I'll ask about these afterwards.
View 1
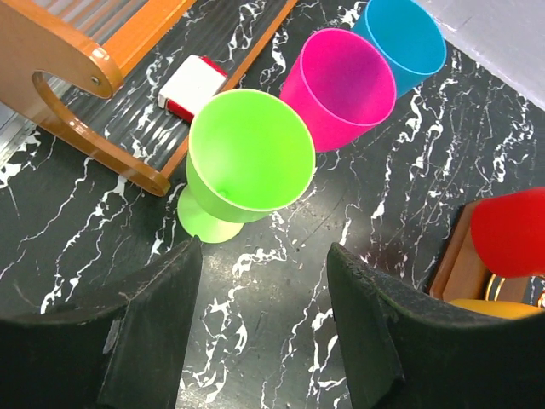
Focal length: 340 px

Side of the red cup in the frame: right.
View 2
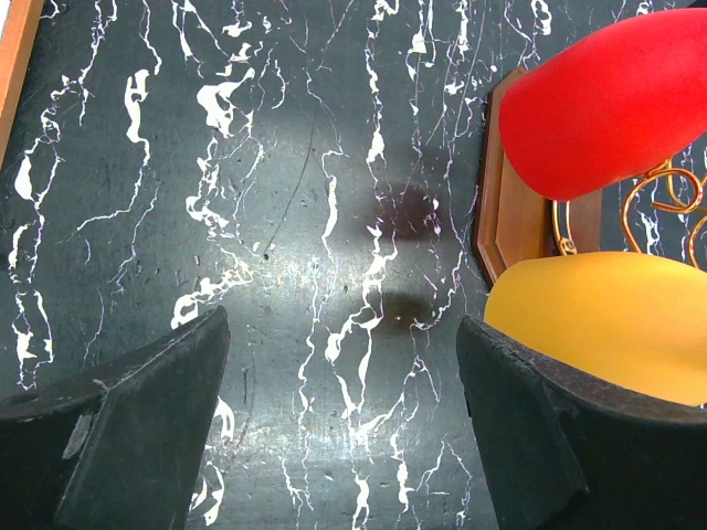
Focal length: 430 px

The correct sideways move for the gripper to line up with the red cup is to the right.
